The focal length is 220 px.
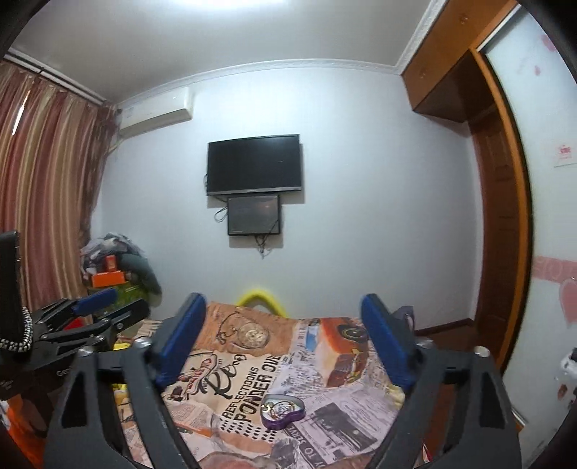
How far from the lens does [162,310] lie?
69.60 inches

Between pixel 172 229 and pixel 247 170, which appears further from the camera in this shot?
pixel 172 229

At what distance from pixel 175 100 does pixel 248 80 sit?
2.241ft

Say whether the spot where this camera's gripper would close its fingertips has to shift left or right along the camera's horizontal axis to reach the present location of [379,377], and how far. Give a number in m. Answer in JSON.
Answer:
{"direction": "right", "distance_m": 0.305}

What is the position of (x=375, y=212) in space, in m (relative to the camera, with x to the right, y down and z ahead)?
(0.720, -0.201, 1.591)

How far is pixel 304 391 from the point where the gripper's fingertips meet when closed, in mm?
513

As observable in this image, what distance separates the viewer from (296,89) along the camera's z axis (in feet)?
5.26

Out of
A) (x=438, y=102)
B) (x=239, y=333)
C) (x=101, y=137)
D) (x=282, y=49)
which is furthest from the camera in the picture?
(x=101, y=137)

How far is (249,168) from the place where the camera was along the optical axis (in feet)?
5.21

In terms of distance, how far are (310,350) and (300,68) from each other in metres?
2.14

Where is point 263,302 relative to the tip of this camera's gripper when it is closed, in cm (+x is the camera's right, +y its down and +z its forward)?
(-14.1, 45.2, 152.7)

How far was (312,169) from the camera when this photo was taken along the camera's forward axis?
5.314ft

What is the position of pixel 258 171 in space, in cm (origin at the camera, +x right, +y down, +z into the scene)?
(-16.9, -49.0, 158.4)

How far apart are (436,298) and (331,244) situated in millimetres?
1111

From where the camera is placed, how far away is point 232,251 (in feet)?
5.56

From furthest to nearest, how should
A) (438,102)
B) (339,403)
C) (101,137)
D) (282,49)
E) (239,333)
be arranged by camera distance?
(101,137) > (282,49) > (438,102) > (239,333) > (339,403)

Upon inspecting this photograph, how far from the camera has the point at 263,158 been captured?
5.177ft

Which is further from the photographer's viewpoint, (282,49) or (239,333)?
(282,49)

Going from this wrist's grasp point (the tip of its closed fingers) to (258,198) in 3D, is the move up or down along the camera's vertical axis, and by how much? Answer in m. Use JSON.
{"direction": "up", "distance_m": 0.328}

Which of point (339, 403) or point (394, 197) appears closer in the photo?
point (339, 403)

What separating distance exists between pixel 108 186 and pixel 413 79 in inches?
123.87

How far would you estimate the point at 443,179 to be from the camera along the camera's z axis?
152.4 centimetres

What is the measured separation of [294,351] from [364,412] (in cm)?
43.5

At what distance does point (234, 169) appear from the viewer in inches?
62.81

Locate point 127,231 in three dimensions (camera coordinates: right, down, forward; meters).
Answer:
(-1.481, -0.073, 1.774)

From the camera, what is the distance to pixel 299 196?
163.6 cm

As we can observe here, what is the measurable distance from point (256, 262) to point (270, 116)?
3.872ft
